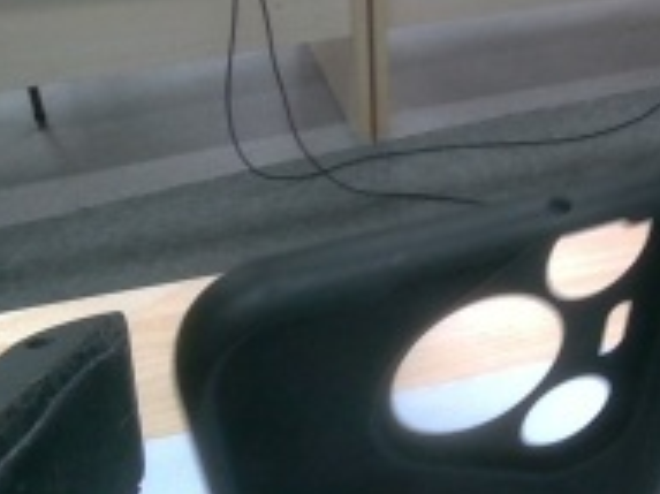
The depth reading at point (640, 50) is 1.89m.
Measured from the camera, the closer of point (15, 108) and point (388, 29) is point (388, 29).
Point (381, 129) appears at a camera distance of 1.62m.
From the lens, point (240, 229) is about 1.48m away.
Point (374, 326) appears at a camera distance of 0.09m.
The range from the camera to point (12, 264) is 1.45m.
